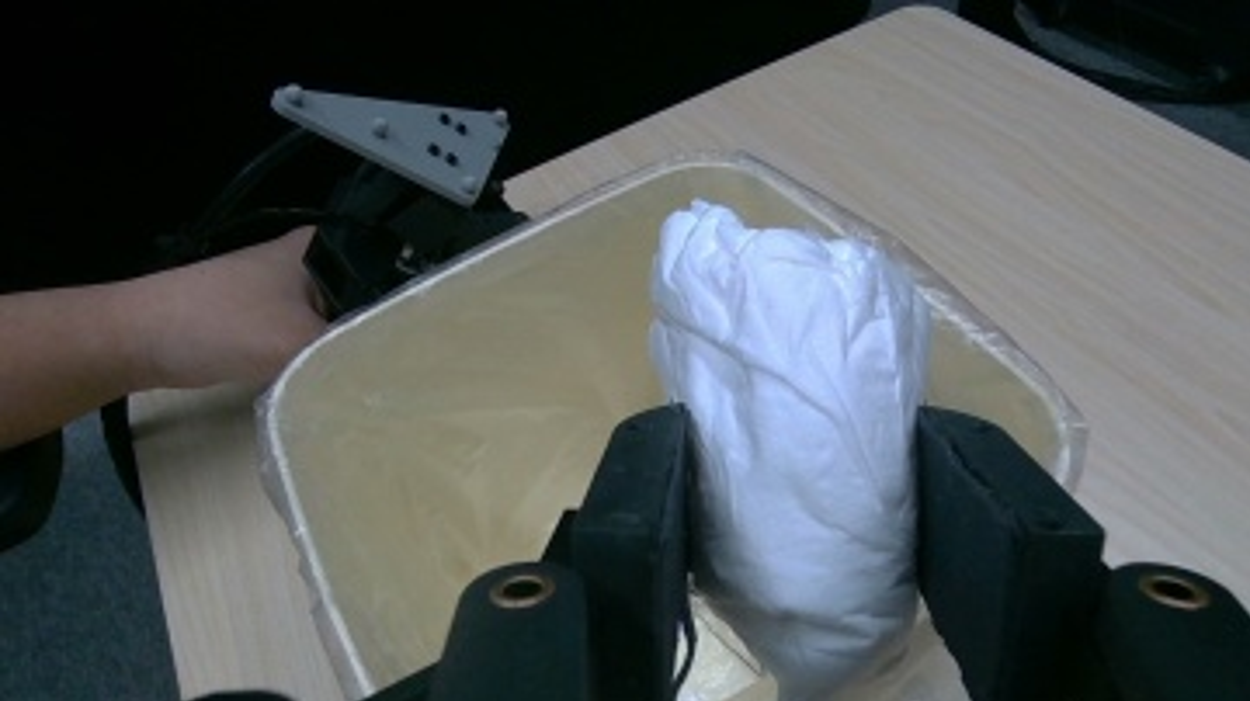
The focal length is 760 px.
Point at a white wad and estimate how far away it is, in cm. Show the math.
Position in the image: (789, 418)
Endpoints: (772, 670), (795, 230)
Size in the image = √((795 - 772)² + (670 - 230)²) = 441 px
Real size ≈ 5.8 cm
Distance from the camera = focal length × real size / size in the image = 760 × 5.8 / 441 = 10.0 cm
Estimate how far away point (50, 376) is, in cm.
30.4
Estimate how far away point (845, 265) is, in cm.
9.9
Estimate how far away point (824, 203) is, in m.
0.215
